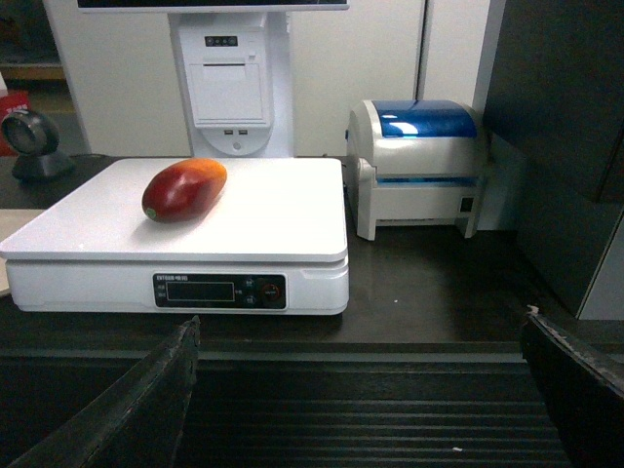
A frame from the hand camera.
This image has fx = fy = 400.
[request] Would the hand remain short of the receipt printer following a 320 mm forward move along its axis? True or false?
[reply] True.
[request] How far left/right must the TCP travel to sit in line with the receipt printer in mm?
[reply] Right by 107 mm.
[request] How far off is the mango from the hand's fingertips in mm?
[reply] Approx. 337 mm.
